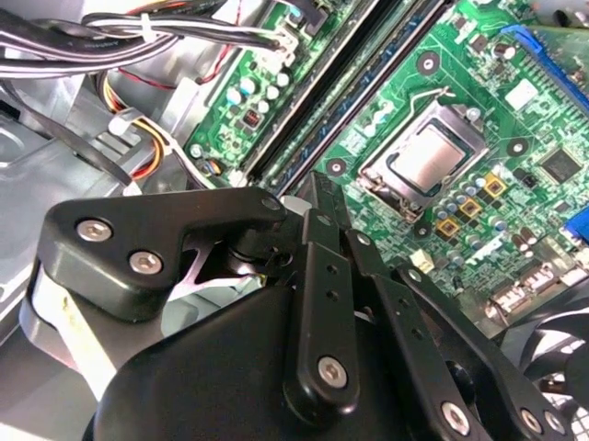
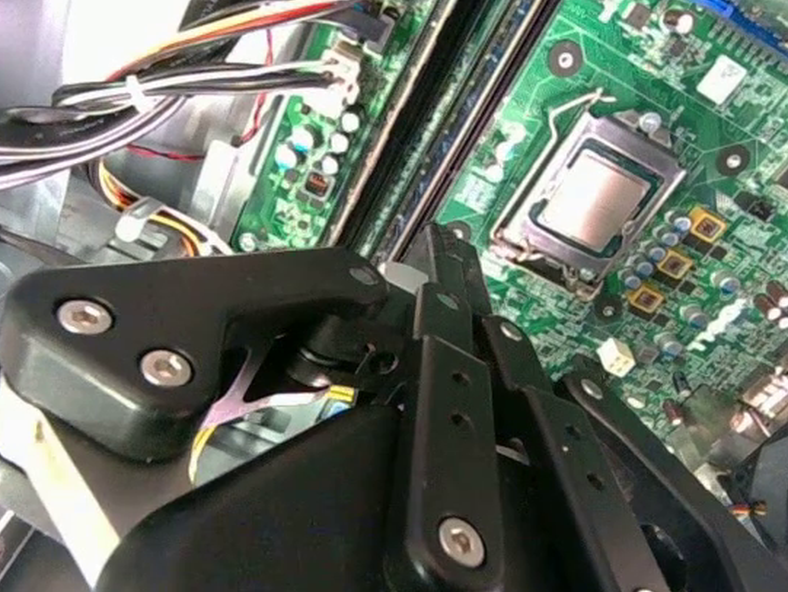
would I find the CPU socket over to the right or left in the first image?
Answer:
right
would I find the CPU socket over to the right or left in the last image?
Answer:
right
